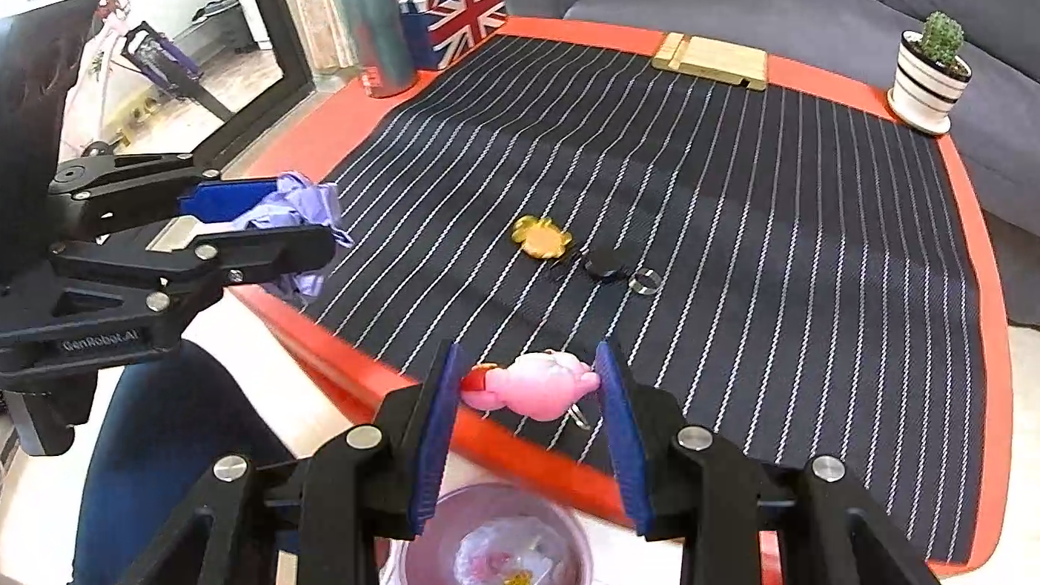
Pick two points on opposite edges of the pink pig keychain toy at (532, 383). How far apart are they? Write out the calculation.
Actual size ≈ 3.2 cm
Endpoints: (469, 373), (589, 393)
Size in the image = √((589 − 469)² + (393 − 373)²) = 122 px
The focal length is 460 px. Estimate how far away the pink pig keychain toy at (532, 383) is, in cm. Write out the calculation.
Depth = focal length × actual size / size in the image = 460 × 3.2 / 122 = 12.1 cm
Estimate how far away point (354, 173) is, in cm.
40.2
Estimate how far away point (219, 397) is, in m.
0.292
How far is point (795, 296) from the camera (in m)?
0.260
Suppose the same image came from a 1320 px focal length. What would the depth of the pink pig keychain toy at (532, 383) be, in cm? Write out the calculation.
Depth = focal length × actual size / size in the image = 1320 × 3.2 / 122 = 34.6 cm
